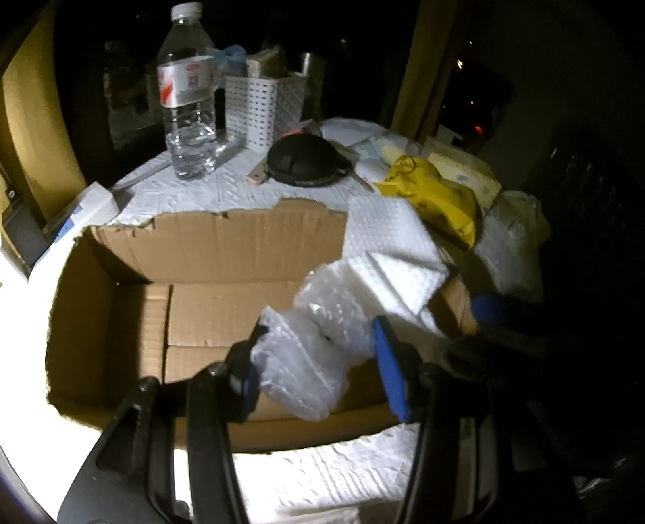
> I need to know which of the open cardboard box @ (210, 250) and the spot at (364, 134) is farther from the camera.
The spot at (364, 134)
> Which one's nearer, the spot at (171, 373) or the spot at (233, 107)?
The spot at (171, 373)
